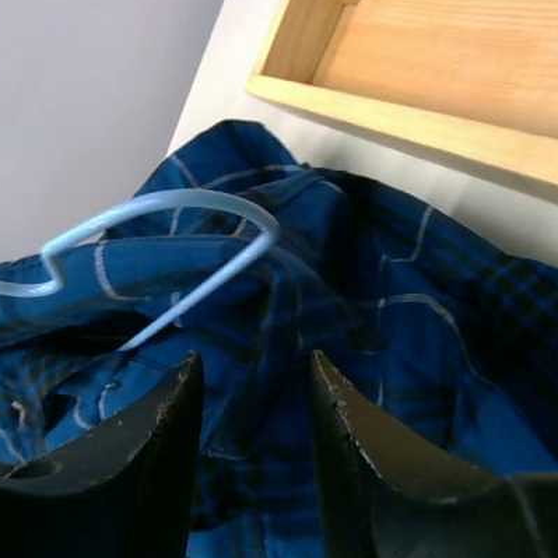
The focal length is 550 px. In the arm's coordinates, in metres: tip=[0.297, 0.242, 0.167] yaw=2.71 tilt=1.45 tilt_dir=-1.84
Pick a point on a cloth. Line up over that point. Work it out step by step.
Cloth: at (525, 367)
Where the gripper would land: (457, 413)
Offset right in the image ≈ 0.014 m
Offset up in the image ≈ 0.020 m
Image right, in the arm's axes = (cos(yaw), sin(yaw)) = (cos(2.71), sin(2.71)) = (-0.908, 0.418)
Image up, in the arm's axes = (-sin(yaw), cos(yaw)) = (-0.418, -0.908)
Move = offset right * image right + offset up * image up = 0.014 * (-0.908, 0.418) + 0.020 * (-0.418, -0.908) = (-0.021, -0.012) m
Target = tip + move = (0.297, 0.242) + (-0.021, -0.012) = (0.276, 0.230) m
Length of the move = sqrt((-0.021)^2 + (-0.012)^2) = 0.024 m
Already lined up (within 0.02 m)? 0.024 >= 0.02, so no
